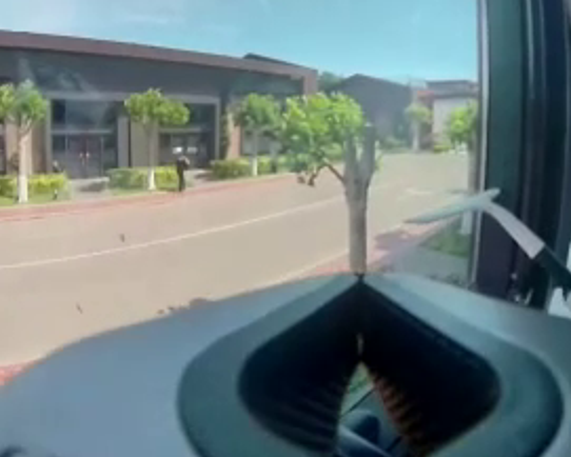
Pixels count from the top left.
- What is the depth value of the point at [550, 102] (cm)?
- 35.8 cm.
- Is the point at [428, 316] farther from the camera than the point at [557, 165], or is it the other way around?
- The point at [557, 165].
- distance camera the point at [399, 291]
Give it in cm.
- 9.6 cm.
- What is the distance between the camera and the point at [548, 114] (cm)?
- 36.6 cm.
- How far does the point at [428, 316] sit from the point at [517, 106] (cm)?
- 47.5 cm.
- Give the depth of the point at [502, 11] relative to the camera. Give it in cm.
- 33.9 cm.
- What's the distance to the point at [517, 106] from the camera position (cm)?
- 38.0 cm.
